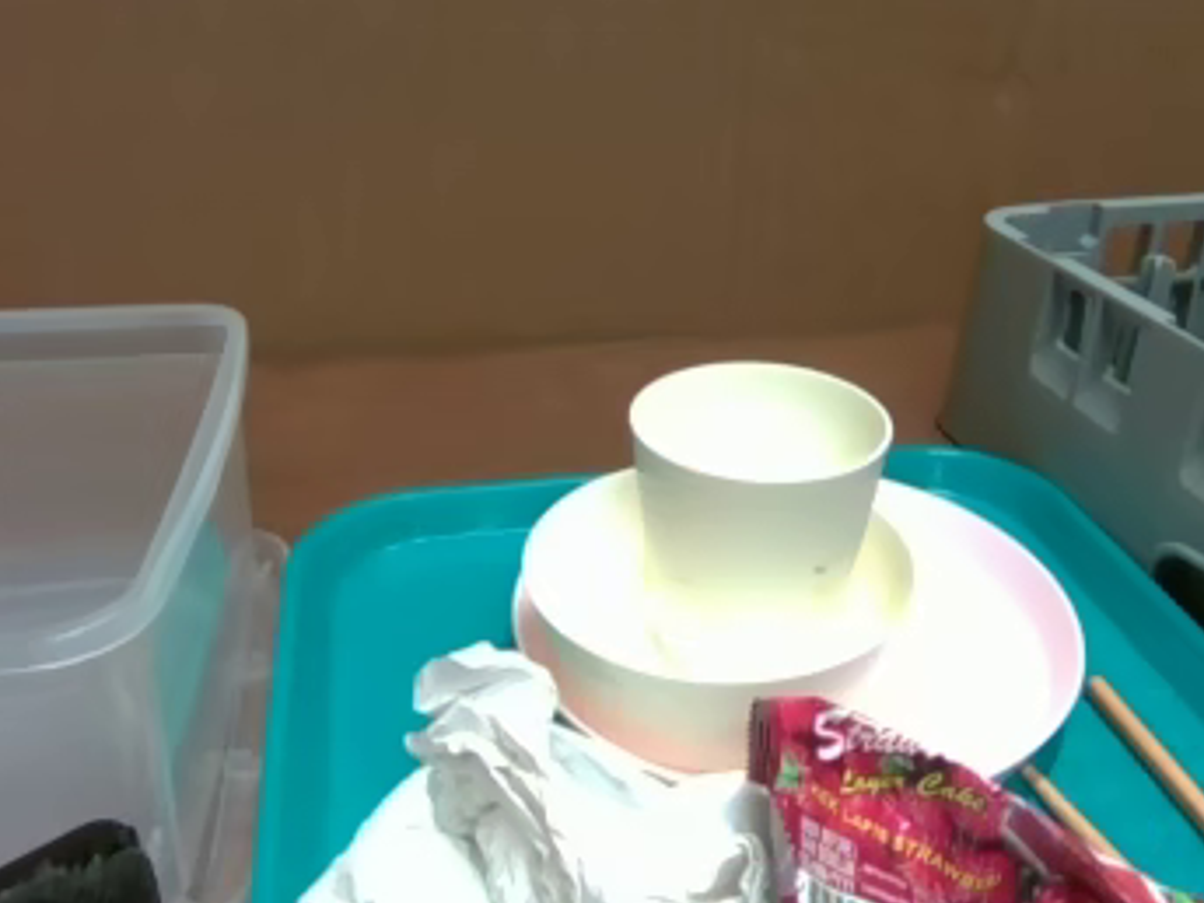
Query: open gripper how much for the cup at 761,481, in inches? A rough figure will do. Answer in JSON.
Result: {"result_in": 3}
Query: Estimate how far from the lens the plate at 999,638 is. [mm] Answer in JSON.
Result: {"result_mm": 386}
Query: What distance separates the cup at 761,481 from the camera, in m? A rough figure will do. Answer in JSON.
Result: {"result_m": 0.31}
